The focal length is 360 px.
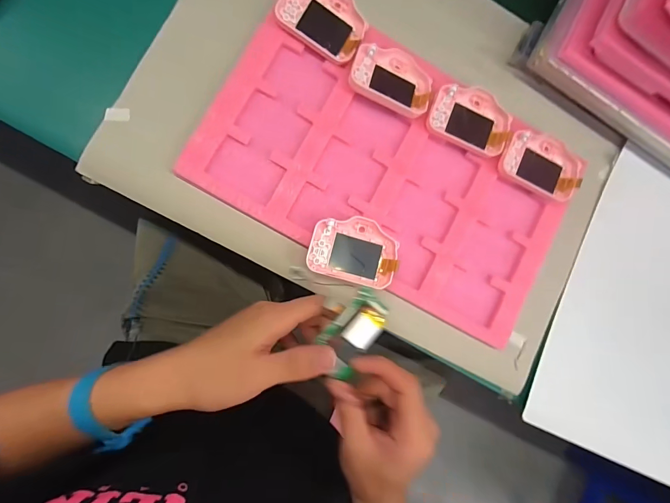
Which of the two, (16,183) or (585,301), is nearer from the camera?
(585,301)

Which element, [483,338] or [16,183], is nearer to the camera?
[483,338]

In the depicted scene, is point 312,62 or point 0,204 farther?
point 0,204

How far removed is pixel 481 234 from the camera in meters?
0.378

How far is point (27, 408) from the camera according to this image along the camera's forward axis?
0.997ft

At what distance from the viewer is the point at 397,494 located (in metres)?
0.321

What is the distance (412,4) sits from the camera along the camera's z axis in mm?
394

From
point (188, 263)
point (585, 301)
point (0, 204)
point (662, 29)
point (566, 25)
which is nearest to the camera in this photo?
point (662, 29)

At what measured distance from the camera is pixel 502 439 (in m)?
1.241

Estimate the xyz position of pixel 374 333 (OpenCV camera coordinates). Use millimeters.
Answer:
(32, 65, 285)

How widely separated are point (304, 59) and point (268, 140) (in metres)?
0.090

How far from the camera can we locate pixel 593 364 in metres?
0.766

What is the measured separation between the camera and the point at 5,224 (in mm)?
1112

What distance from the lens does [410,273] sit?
364 mm

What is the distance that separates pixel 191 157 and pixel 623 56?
1.366 ft

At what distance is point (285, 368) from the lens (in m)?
0.258

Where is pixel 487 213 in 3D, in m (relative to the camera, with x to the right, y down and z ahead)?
(0.161, -0.040, 0.380)

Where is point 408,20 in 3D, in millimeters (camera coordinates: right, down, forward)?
(83, -262, 402)

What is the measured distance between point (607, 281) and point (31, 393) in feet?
3.032

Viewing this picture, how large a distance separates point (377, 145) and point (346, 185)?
5.3 centimetres

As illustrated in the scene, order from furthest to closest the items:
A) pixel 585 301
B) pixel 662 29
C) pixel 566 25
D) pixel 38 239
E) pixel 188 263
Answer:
pixel 38 239 → pixel 585 301 → pixel 188 263 → pixel 566 25 → pixel 662 29

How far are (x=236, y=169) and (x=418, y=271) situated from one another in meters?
0.205

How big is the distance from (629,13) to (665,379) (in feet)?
1.978
